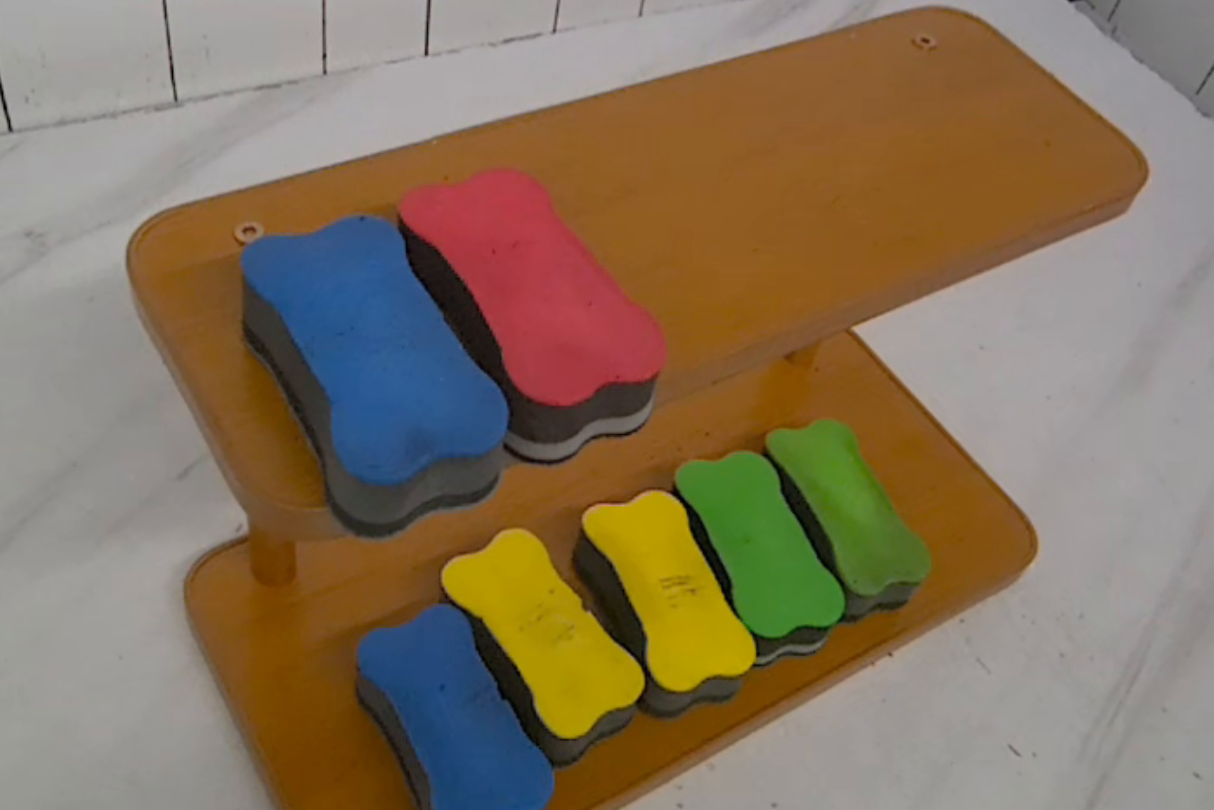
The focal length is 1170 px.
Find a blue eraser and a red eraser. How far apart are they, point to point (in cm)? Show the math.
Blue eraser: at (484, 781), depth ≈ 33.2 cm
Red eraser: at (566, 340), depth ≈ 24.8 cm
Offset in the image plane ≈ 10.8 cm
Depth offset = 33.2 - 24.8 = 8.4 cm
Distance = sqrt(offset in the image plane^2 + depth offset^2) = sqrt(10.8^2 + 8.4^2) = 13.7 cm
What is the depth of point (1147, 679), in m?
0.423
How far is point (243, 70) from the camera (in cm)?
57.1
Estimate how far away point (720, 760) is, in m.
0.380
